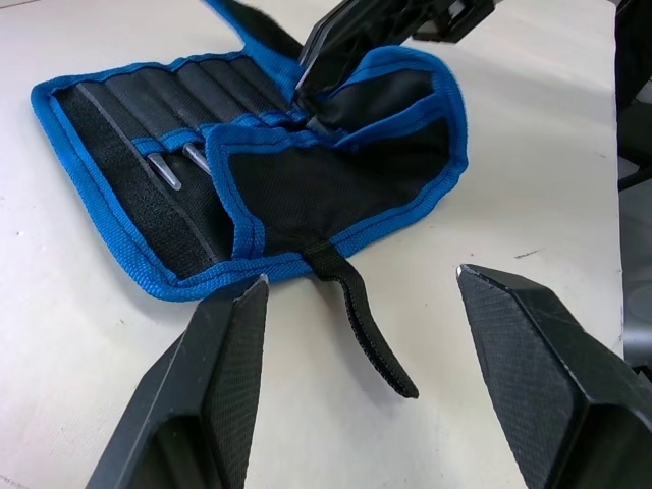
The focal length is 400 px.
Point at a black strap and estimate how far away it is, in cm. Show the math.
Pixel: (329, 265)
Opposite edges: (317, 244), (416, 397)
Apparent size = √((416 - 317)² + (397 - 244)²) = 182 px
Actual size ≈ 6.4 cm
Depth = focal length · actual size / apparent size = 400 · 6.4 / 182 = 14.1 cm
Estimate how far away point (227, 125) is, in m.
0.17
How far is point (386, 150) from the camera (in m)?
0.20
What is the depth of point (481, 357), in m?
0.09
